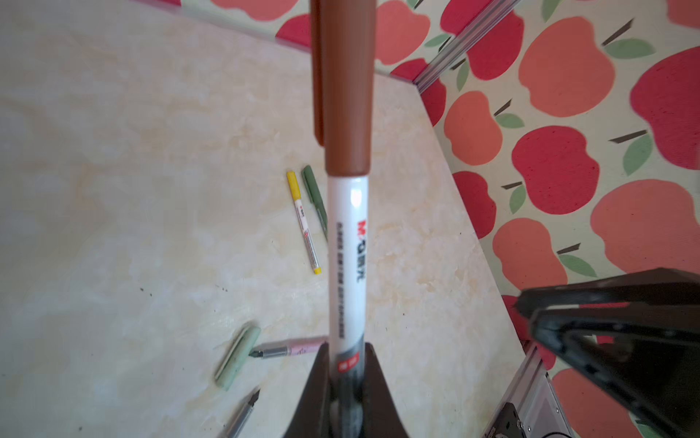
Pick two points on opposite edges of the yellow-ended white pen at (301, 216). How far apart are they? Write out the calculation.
Actual span: about 14.0 cm
Edges: (289, 171), (317, 274)
Span in the image = sqrt((317 - 289)^2 + (274 - 171)^2) = 107 px
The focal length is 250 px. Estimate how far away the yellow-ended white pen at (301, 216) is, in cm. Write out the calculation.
Depth = focal length * actual span / span in the image = 250 * 14.0 / 107 = 32.7 cm
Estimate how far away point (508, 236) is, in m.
0.627
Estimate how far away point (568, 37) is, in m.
0.500
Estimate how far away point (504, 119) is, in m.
0.602
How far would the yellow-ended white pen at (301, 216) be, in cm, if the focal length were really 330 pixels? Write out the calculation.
Depth = focal length * actual span / span in the image = 330 * 14.0 / 107 = 43.2 cm
